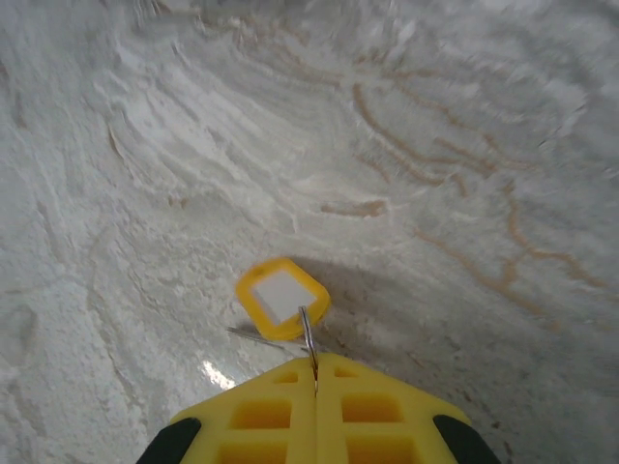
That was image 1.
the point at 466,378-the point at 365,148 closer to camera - The point at 466,378.
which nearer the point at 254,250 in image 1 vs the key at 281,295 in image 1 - The key at 281,295 in image 1.
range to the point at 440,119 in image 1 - 5.0 inches.
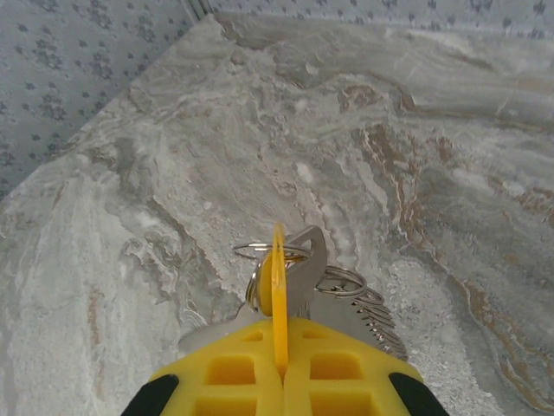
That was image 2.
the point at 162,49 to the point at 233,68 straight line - 10.6 inches.
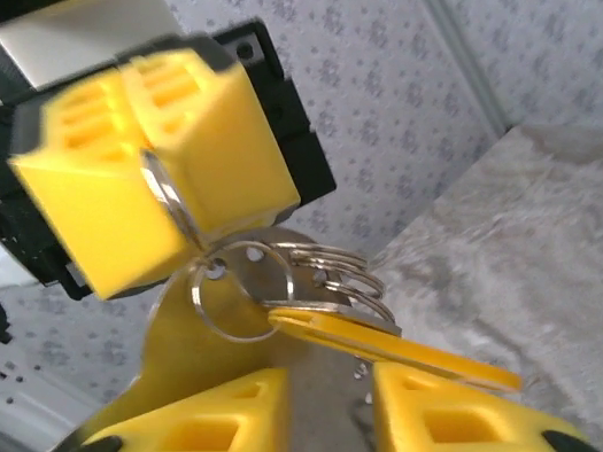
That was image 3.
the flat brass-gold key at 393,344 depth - 3.3 inches.
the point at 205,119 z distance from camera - 3.3 inches.
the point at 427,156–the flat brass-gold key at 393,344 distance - 32.6 inches.
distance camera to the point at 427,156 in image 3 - 34.0 inches.
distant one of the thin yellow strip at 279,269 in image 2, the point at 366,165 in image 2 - The point at 366,165 in image 2.
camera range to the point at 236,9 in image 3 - 27.7 inches.
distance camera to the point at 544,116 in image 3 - 30.9 inches.
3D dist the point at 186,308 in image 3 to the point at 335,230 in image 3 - 29.8 inches.
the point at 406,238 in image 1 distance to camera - 4.8 inches.
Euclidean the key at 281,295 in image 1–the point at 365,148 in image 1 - 2.4 inches.
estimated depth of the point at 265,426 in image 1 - 2.9 inches.
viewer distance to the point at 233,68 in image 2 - 20.7 inches.
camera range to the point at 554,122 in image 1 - 4.5 inches.
